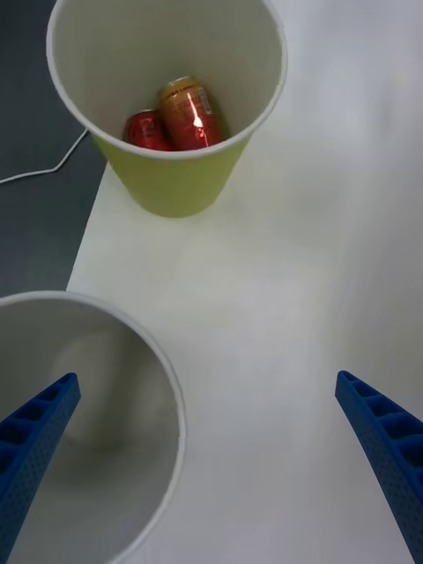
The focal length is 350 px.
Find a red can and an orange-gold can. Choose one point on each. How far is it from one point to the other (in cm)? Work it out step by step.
Red can: pixel (145, 131), depth ≈ 44.1 cm
Orange-gold can: pixel (188, 115), depth ≈ 42.3 cm
Gap in the image plane ≈ 5.6 cm
Depth gap = 44.1 - 42.3 = 1.8 cm
Straight-line distance = √(gap in the image plane² + depth gap²) = √(5.6² + 1.8²) = 5.9 cm
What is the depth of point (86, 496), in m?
0.330
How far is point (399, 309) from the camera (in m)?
0.531
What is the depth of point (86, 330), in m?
0.446
